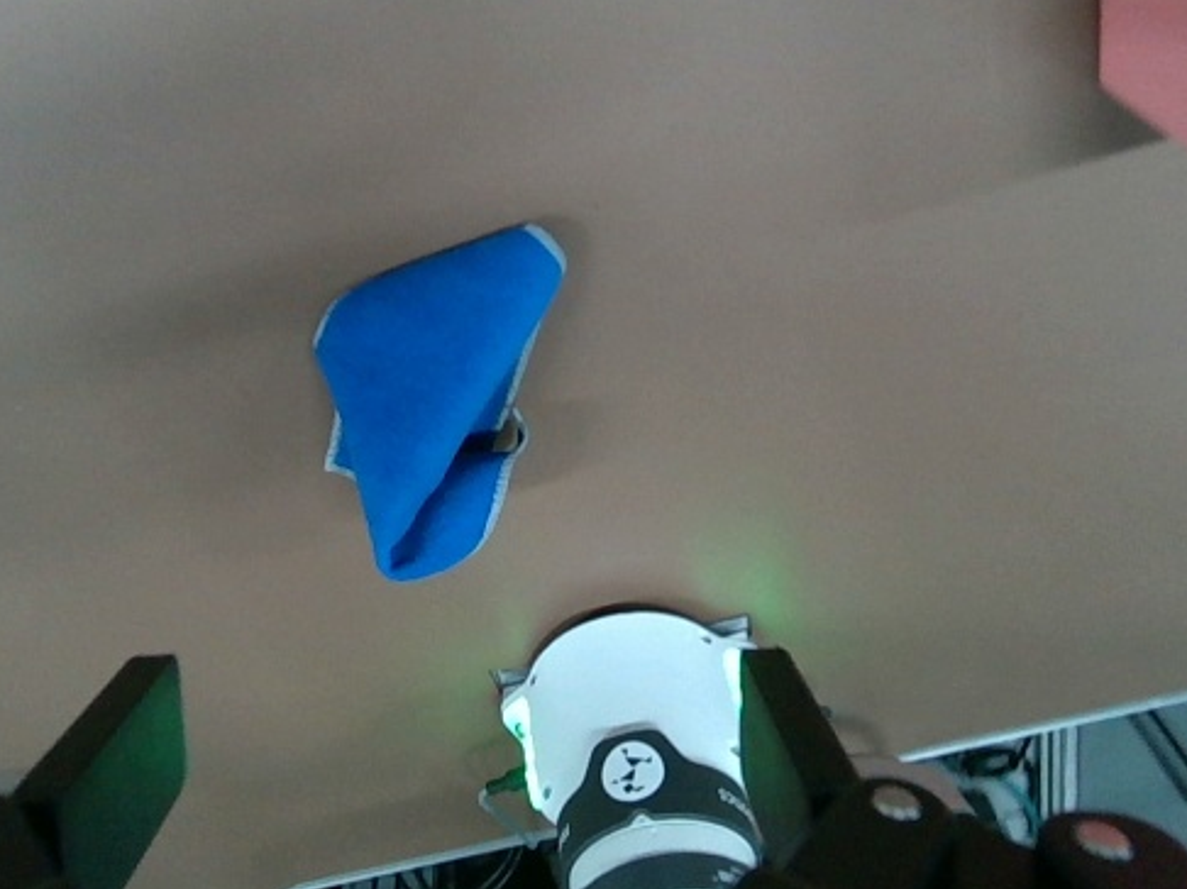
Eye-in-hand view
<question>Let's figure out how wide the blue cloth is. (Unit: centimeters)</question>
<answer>11.8 cm.</answer>
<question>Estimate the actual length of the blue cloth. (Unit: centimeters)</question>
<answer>17.1 cm.</answer>
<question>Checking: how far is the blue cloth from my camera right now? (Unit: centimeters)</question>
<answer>48.8 cm.</answer>
